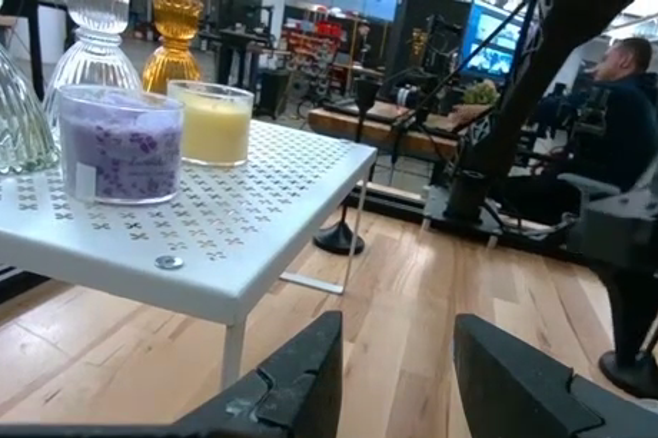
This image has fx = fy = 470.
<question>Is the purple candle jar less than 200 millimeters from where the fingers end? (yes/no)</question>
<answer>Yes.</answer>
